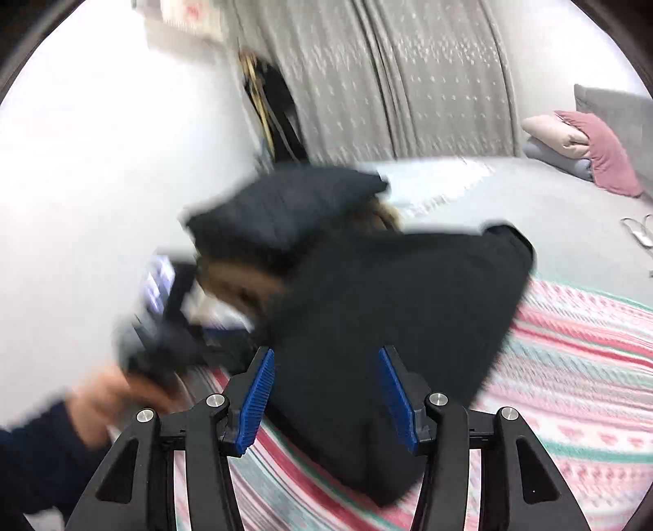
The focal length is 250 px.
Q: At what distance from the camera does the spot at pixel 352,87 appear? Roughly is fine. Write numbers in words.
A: One hundred forty-six centimetres.
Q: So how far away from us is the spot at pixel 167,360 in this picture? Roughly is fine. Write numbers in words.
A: Eighteen centimetres.
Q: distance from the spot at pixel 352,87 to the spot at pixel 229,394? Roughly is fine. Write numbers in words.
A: Two hundred eight centimetres.
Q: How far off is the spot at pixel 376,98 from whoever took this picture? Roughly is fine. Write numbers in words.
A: One hundred fifty centimetres.
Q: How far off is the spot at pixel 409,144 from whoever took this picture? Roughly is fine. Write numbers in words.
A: One hundred seventy centimetres.
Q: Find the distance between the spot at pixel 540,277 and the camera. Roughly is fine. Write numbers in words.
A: Thirty-four centimetres.
